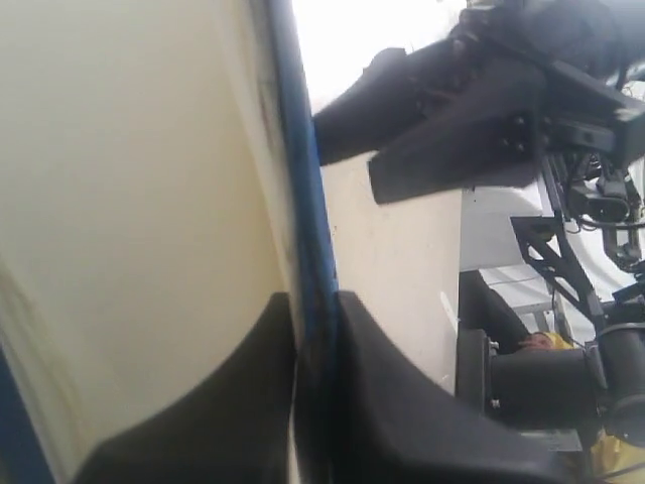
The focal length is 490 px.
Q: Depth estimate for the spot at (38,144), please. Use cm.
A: 15.2 centimetres or so.
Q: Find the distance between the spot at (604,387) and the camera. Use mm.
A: Its depth is about 419 millimetres.
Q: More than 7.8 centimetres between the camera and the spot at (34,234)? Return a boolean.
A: True
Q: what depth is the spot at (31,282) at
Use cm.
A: 14.0 centimetres, roughly.
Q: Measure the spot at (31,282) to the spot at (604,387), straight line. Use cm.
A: It's about 44.0 centimetres.
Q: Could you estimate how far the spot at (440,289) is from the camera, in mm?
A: I'd say 486 millimetres.
